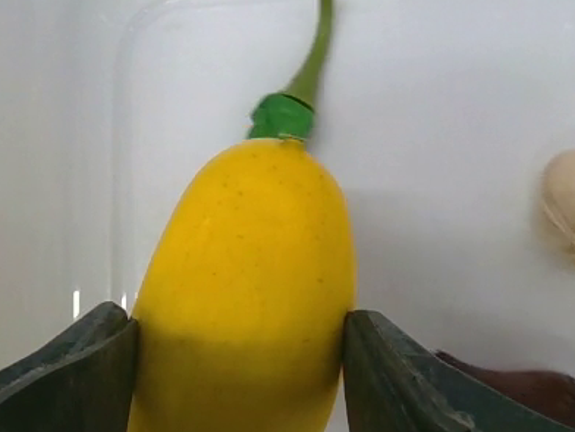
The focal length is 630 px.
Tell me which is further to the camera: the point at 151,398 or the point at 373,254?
the point at 373,254

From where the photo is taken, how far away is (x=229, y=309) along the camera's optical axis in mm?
121

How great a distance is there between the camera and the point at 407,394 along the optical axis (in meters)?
0.093

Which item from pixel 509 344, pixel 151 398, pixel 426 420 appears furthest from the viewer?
pixel 509 344

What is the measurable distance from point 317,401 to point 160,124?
15.6 cm

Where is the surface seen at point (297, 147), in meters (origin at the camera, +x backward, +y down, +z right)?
(-0.147, -0.016, 0.002)

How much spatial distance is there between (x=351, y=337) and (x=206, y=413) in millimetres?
34

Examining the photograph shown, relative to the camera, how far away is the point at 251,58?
10.10 inches

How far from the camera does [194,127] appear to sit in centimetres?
25.3

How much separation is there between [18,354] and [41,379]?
0.517 ft

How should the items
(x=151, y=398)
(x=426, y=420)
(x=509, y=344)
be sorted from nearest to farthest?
(x=426, y=420) < (x=151, y=398) < (x=509, y=344)

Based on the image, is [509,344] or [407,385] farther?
[509,344]

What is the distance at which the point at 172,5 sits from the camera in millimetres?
260

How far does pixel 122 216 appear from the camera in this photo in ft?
0.819

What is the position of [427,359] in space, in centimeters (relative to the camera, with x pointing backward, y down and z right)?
(-10.9, 2.4, 2.4)

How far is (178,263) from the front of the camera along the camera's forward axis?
128mm

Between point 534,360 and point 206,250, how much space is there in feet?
0.534

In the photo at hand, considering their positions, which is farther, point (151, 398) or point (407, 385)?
point (151, 398)

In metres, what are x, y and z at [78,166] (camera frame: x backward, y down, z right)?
(-0.252, -0.020, -0.085)

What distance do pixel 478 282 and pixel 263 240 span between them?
0.462 ft

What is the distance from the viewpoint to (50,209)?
24.5cm

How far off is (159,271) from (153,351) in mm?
17

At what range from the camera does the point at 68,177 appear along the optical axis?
0.251 m
